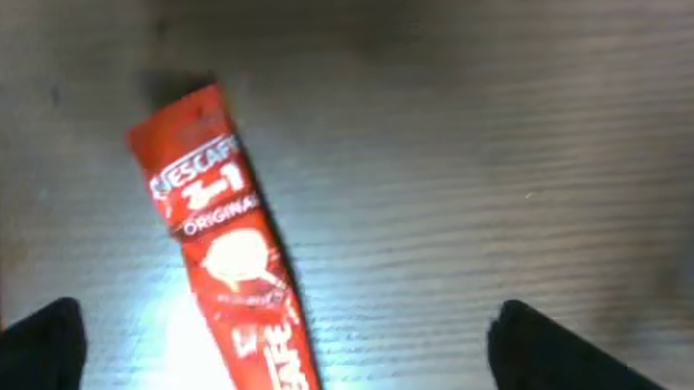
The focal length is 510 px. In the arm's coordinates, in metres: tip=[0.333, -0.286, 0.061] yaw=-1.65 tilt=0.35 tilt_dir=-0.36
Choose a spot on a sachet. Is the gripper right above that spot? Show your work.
Sachet: pixel (228, 245)
Where the gripper would land: (261, 235)
Gap right in the image ≈ -0.010 m
Gap up in the image ≈ -0.003 m
Image right, in the arm's axes = (cos(yaw), sin(yaw)) = (cos(-1.65), sin(-1.65)) = (-0.079, -0.997)
Image up, in the arm's axes = (-sin(yaw), cos(yaw)) = (0.997, -0.079)
Move = gap right × image right + gap up × image up = -0.010 × (-0.079, -0.997) + (-0.003) × (0.997, -0.079) = (-0.002, 0.010) m
Goal = tip + move = (0.333, -0.286) + (-0.002, 0.010) = (0.331, -0.276) m
Distance to move = √((-0.002)² + 0.010²) = 0.010 m
Lined up (within 0.02 m)? 0.010 < 0.02, so yes
